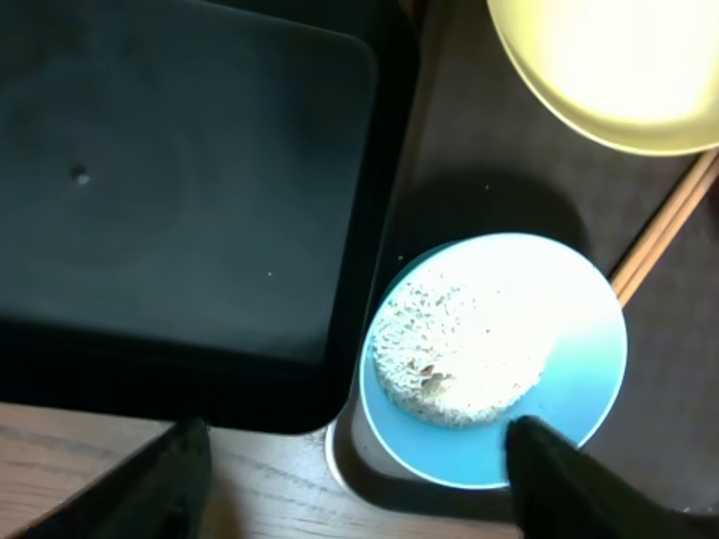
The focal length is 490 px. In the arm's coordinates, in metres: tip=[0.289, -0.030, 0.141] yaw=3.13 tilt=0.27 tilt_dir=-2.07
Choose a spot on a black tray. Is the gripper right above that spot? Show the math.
Black tray: at (113, 196)
Where the gripper would land: (314, 272)
Gap right in the picture ~ -0.091 m
Gap up in the picture ~ 0.037 m
Picture right, in the arm's axes = (cos(yaw), sin(yaw)) = (cos(3.13), sin(3.13)) = (-1.000, 0.012)
Picture up, in the arm's axes = (-sin(yaw), cos(yaw)) = (-0.012, -1.000)
Move = gap right * picture right + gap up * picture up = -0.091 * (-1.000, 0.012) + 0.037 * (-0.012, -1.000) = (0.091, -0.038) m
Target = tip + move = (0.289, -0.030) + (0.091, -0.038) = (0.380, -0.068) m
Length of the move = sqrt(0.091**2 + (-0.038)**2) = 0.099 m
Lined up (within 0.02 m)? 0.099 >= 0.02, so no
